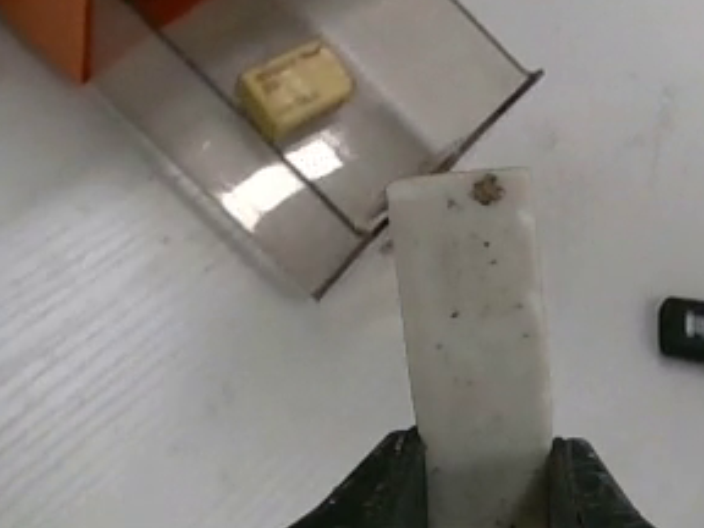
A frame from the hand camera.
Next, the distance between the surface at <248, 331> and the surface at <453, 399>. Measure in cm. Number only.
18.1
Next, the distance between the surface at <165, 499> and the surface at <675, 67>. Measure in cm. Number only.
26.7
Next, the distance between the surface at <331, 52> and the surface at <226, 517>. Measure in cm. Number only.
15.3
